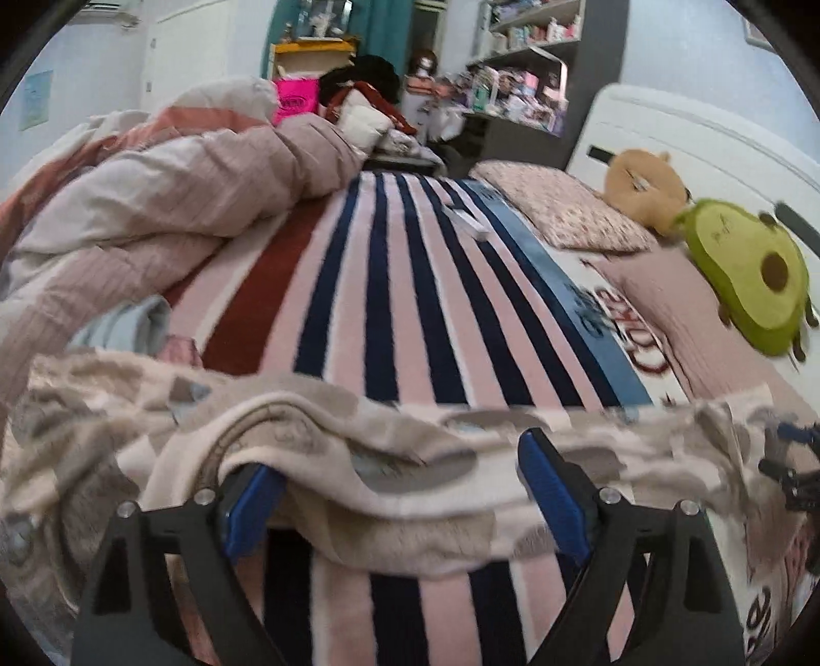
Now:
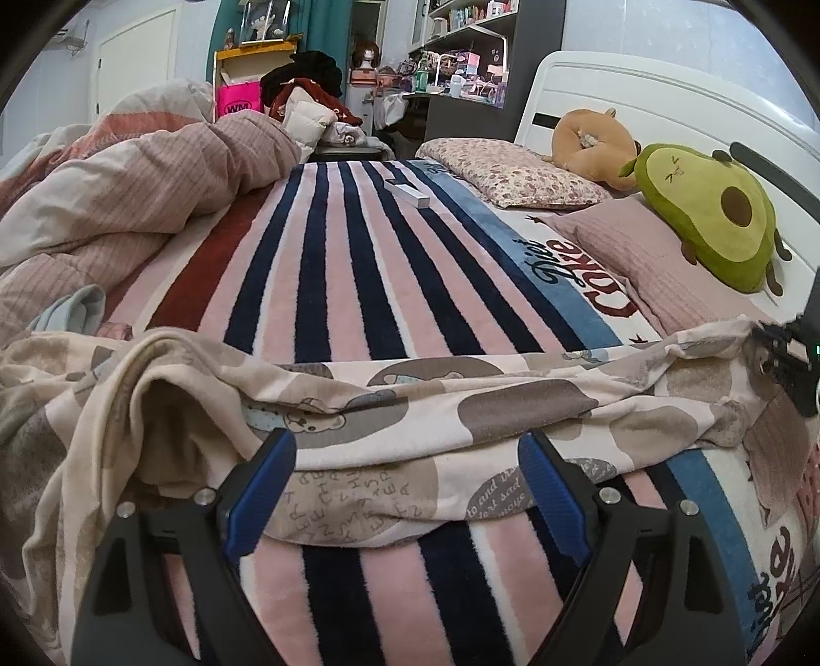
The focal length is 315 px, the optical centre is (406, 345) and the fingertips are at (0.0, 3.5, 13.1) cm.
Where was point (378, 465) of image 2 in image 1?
[449, 512]
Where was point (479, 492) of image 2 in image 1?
[524, 537]
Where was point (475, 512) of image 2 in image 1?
[518, 553]
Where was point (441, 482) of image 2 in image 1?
[497, 529]
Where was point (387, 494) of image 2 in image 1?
[453, 536]
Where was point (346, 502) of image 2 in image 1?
[419, 542]
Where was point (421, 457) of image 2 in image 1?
[486, 510]
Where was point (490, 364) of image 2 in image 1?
[541, 420]
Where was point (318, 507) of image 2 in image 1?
[397, 546]
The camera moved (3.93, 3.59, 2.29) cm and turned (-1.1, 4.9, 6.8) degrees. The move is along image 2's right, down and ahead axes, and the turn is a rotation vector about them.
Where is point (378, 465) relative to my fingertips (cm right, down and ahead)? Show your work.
Match in image 1: (449, 512)
Lens distortion: too large to triangulate
Depth by eye ≈ 16.5 cm
Right of the camera ≈ -1.6 cm
Down from the camera ≈ 6.7 cm
Offset = (right, down, depth) - fingertips = (-1.6, 6.7, 16.5) - (0.0, 3.5, 13.1) = (-1.6, 3.2, 3.4) cm
Is that point where the fingertips would close? no
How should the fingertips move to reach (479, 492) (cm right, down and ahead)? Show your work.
Match in image 1: (524, 537)
Lens distortion: too large to triangulate
Depth by eye ≈ 16.5 cm
Right of the camera ≈ 4.2 cm
Down from the camera ≈ 8.6 cm
Offset = (right, down, depth) - fingertips = (4.2, 8.6, 16.5) - (0.0, 3.5, 13.1) = (4.2, 5.1, 3.4) cm
Is that point where the fingertips would close? no
